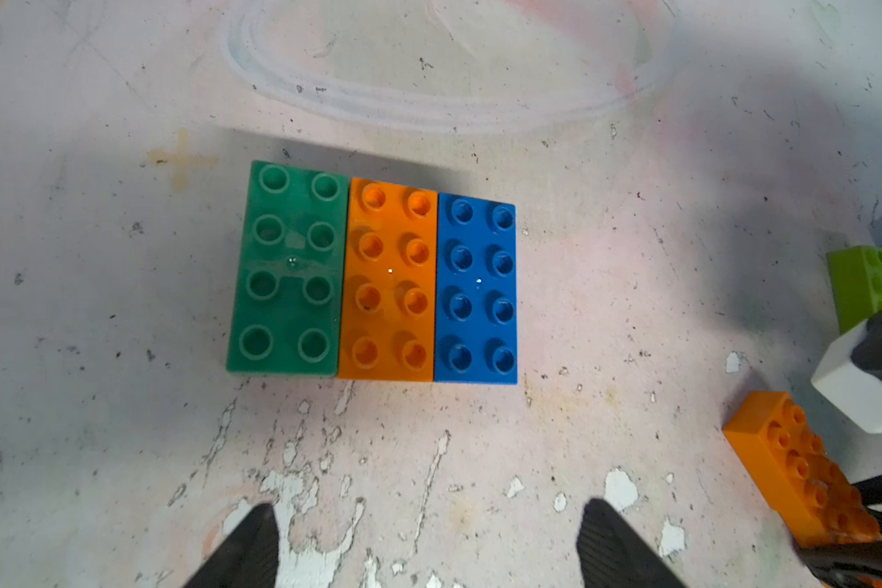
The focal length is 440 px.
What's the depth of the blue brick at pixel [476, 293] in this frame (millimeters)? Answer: 158 mm.
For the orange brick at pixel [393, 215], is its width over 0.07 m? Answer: No.
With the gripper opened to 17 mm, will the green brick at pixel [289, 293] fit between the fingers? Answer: No.
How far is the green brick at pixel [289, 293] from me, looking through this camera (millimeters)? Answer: 138 mm.
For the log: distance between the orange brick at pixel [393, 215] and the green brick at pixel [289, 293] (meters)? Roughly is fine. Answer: 0.04 m.
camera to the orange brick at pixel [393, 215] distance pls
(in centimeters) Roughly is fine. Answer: 15 cm.
